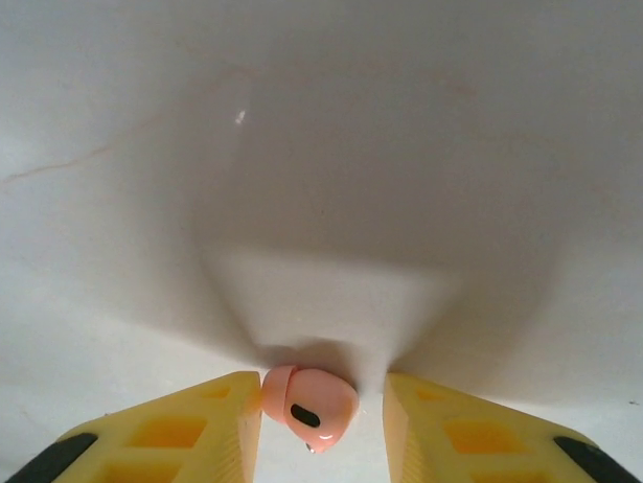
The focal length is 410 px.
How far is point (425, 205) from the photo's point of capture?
0.062 meters

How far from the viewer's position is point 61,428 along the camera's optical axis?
14.7cm

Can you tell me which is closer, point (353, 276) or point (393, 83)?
point (393, 83)

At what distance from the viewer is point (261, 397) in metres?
0.090

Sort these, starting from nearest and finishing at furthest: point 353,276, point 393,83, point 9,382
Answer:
point 393,83 < point 353,276 < point 9,382

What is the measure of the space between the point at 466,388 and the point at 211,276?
6.0 cm

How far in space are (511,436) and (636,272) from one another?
0.032m

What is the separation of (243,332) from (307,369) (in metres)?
0.017

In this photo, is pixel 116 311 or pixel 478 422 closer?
pixel 478 422

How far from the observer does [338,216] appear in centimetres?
6.6

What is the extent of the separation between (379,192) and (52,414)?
0.146 meters

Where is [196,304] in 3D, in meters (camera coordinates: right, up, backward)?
(-0.027, -0.013, -0.086)

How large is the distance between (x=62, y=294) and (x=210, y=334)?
1.41 inches

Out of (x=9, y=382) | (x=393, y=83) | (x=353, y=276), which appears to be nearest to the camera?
(x=393, y=83)

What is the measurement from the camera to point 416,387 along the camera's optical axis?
0.081 m

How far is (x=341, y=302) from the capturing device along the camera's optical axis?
7.8 cm

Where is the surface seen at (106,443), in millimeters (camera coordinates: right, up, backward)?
(-32, -30, -60)

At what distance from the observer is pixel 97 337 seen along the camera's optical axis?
0.102 metres

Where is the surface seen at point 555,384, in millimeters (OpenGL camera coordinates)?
(48, -29, -83)

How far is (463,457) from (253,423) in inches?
1.74

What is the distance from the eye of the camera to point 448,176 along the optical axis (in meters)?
0.058

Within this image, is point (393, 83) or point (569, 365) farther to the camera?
point (569, 365)

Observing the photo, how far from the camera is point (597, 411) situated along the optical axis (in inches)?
3.40
